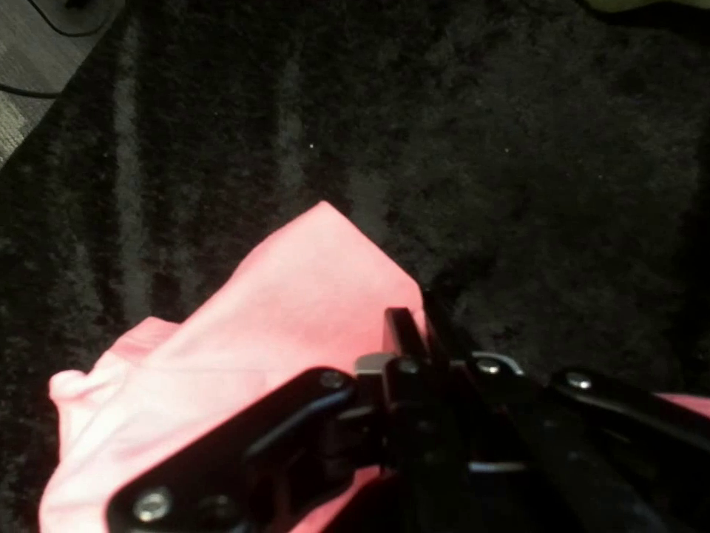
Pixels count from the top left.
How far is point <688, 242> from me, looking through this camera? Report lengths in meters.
0.187 m
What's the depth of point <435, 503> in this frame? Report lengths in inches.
3.0 in
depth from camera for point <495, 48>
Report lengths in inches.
8.1 in
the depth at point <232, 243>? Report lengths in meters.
0.223 m
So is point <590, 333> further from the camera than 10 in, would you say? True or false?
False
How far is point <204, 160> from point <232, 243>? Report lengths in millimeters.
39 mm
